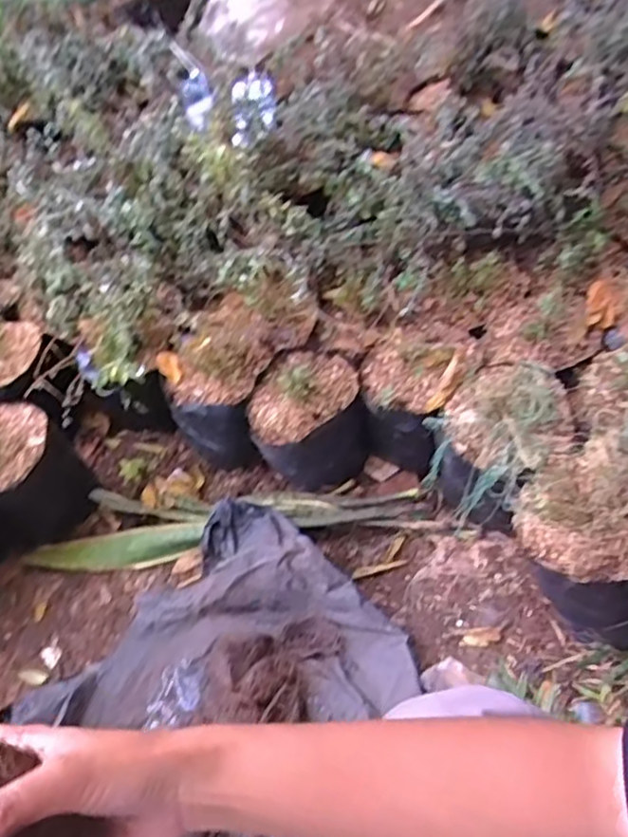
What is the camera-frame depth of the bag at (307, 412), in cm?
90.2
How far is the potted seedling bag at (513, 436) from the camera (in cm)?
78.6
